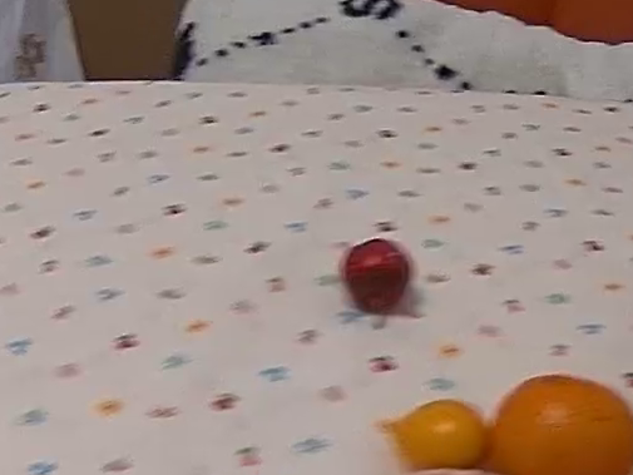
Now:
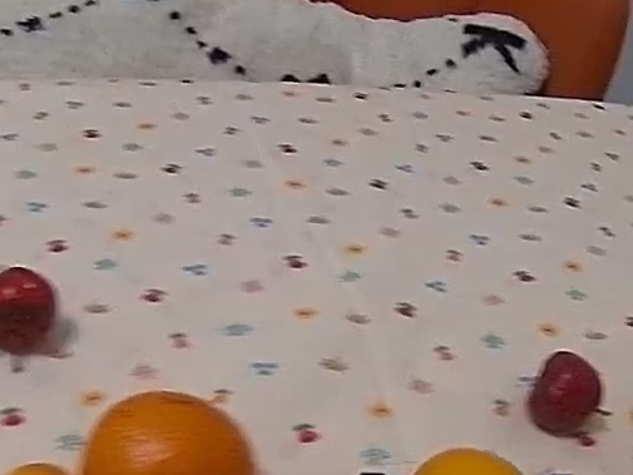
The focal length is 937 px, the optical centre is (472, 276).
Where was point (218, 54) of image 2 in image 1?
[445, 71]
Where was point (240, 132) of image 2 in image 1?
[516, 136]
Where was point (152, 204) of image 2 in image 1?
[459, 195]
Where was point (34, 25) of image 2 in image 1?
[267, 39]
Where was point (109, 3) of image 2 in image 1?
[339, 20]
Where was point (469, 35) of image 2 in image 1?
out of view
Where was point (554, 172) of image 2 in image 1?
out of view
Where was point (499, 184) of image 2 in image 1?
out of view
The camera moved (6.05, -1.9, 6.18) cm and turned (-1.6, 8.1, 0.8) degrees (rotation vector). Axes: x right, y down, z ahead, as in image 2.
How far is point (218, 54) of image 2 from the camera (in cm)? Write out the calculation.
Match in image 1: (445, 71)
Lens distortion: too large to triangulate
Depth by eye ≈ 66.8 cm
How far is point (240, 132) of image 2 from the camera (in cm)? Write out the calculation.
Match in image 1: (516, 136)
Lens distortion: too large to triangulate
Depth by eye ≈ 41.4 cm
